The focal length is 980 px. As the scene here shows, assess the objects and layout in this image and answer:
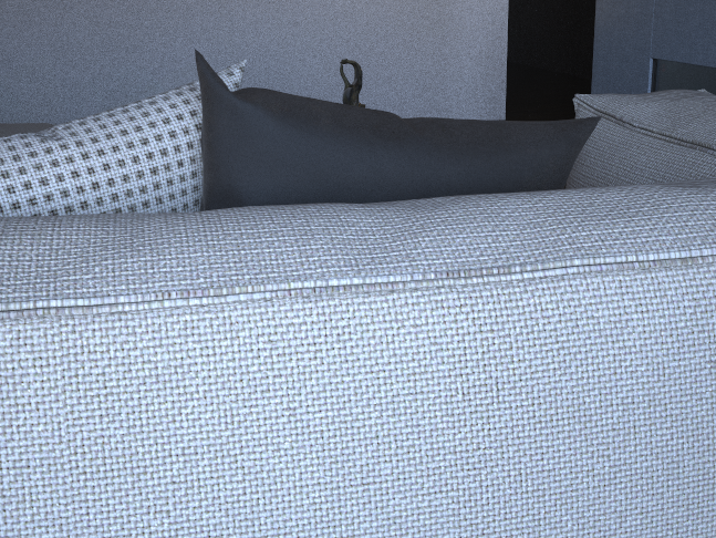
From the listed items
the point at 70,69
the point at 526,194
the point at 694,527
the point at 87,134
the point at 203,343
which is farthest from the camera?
the point at 70,69

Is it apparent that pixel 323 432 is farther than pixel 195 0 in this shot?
No

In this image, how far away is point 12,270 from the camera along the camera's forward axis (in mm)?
739

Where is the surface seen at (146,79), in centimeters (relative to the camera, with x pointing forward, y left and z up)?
(568, 121, 109)

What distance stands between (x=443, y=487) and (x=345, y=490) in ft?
0.25

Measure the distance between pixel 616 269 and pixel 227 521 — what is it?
1.19ft

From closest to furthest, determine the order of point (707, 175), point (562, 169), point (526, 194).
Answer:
point (526, 194), point (562, 169), point (707, 175)

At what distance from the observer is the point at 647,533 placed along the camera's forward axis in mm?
802

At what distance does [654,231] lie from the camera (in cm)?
82

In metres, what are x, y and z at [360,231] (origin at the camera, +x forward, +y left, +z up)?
(0.82, 0.00, 0.03)

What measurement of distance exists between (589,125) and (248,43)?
4.83m

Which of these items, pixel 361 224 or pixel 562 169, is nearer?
pixel 361 224

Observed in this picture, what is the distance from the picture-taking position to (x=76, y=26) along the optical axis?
5.53 meters

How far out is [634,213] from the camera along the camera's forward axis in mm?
851

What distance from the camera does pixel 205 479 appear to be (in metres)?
0.73

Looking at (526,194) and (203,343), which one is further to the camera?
(526,194)

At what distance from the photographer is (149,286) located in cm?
73

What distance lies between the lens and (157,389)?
0.72 meters

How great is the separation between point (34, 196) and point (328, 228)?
1.10 feet

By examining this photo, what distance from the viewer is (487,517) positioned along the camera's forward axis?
0.77 meters

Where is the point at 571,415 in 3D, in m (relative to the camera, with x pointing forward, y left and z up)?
(0.78, -0.17, -0.12)

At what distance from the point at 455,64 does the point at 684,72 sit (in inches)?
111

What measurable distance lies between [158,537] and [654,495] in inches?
15.7
